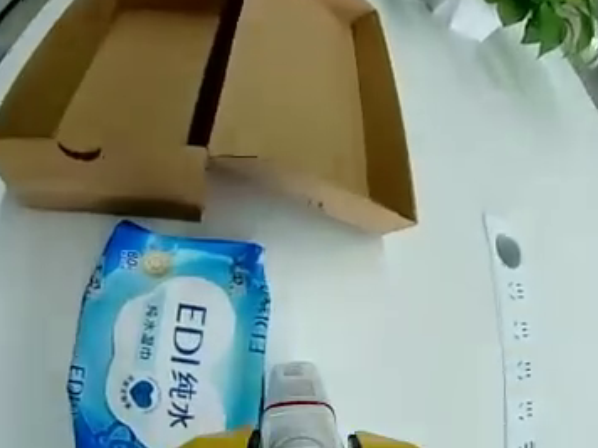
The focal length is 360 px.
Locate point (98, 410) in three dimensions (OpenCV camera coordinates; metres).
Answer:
(-0.118, 0.105, 0.162)

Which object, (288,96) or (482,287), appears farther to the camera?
(482,287)

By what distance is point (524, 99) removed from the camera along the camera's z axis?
20.15 inches

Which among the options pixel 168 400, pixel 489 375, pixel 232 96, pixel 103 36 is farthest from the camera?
pixel 103 36

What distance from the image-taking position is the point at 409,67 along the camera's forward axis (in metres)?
0.426

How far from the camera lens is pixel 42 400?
0.177 meters

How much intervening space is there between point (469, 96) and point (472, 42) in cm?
19.7

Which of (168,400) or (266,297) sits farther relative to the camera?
(266,297)

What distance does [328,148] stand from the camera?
0.278m

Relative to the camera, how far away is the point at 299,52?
289mm

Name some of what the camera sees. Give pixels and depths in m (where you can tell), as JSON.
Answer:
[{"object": "blue wipes pack", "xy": [165, 353], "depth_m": 0.186}, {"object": "clear plastic bottle", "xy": [298, 413]}, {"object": "brown shoe box", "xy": [306, 86], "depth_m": 0.280}, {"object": "white table", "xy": [425, 304], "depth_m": 0.286}, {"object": "power strip", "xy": [518, 353], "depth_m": 0.293}]

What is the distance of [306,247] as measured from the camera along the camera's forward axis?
0.278 meters

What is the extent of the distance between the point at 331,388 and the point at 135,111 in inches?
11.24

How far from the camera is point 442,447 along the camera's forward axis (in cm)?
23.6

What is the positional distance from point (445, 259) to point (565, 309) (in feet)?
0.667

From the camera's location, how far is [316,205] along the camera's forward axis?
236 millimetres

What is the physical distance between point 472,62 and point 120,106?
20.53 inches

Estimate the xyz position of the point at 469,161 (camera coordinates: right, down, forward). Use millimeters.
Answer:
(198, -77, 380)
